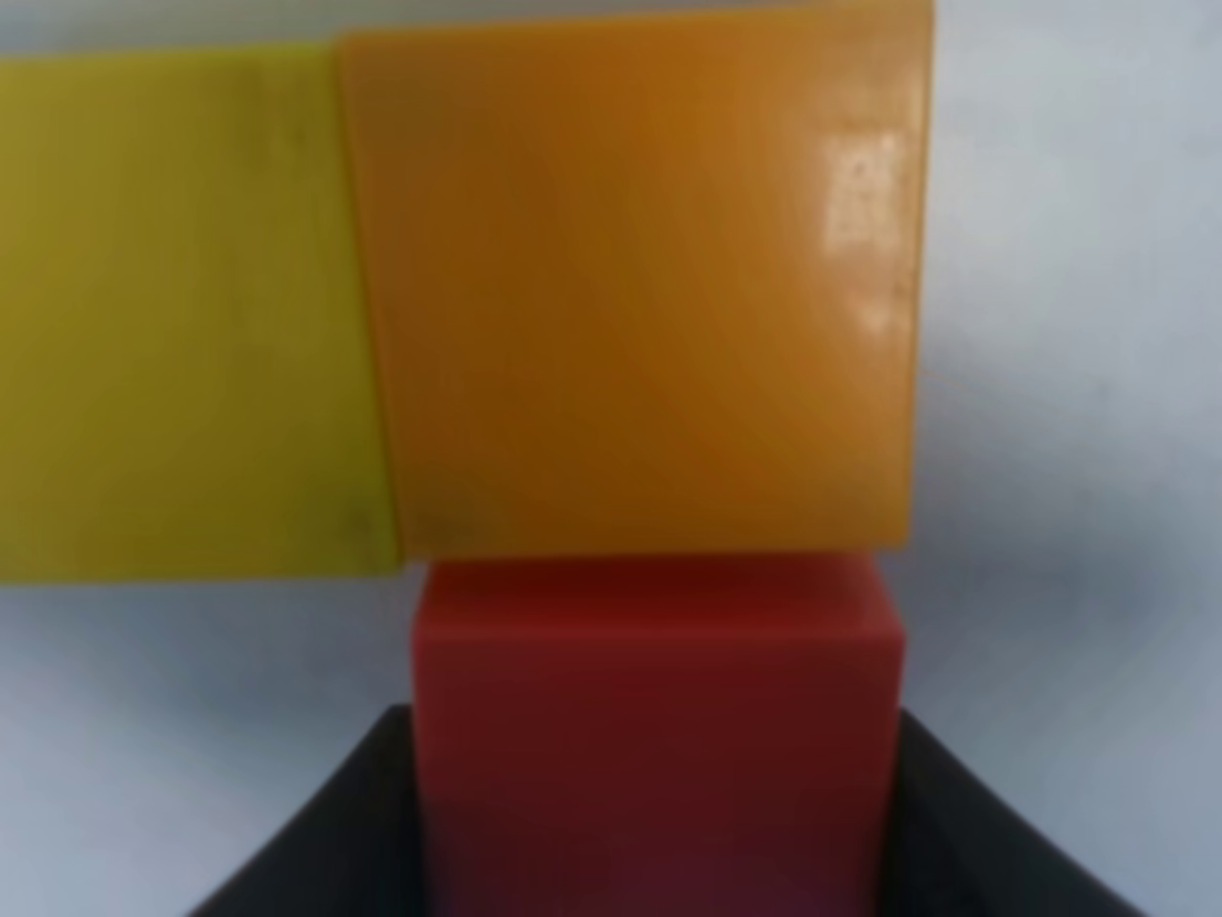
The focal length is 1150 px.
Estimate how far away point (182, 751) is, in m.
0.150
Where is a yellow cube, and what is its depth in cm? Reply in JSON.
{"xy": [182, 316], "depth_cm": 9.0}
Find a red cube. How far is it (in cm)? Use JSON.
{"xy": [659, 726], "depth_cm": 9.9}
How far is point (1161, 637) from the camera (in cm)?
14.0
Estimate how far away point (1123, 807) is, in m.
0.150
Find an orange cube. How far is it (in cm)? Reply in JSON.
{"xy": [631, 287], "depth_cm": 8.5}
